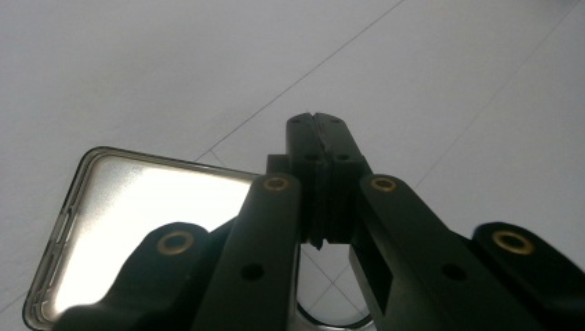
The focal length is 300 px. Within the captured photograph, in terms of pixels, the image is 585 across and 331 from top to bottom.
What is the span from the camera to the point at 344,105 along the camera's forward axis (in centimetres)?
17.9

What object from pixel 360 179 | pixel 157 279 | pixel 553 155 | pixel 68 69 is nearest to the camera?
pixel 157 279

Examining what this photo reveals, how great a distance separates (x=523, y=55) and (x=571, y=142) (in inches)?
2.72

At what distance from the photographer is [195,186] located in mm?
151

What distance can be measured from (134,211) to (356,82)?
143 mm

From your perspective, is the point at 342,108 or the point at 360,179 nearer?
the point at 360,179

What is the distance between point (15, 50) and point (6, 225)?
0.299ft

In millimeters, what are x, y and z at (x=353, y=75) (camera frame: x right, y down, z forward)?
(38, -56, 186)

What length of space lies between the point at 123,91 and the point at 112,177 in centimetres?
4.7

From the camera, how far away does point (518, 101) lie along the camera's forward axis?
202mm

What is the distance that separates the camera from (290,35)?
0.614ft

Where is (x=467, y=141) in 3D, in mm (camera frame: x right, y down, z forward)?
(109, -15, 186)

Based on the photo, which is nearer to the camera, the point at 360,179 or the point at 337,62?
the point at 360,179

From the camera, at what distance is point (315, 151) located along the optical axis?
3.62 inches

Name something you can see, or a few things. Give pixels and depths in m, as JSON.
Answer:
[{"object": "case", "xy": [130, 228], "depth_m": 0.140}]

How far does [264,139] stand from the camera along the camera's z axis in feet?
0.539

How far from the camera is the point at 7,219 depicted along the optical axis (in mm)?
132

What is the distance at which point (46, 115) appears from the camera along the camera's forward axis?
0.486ft
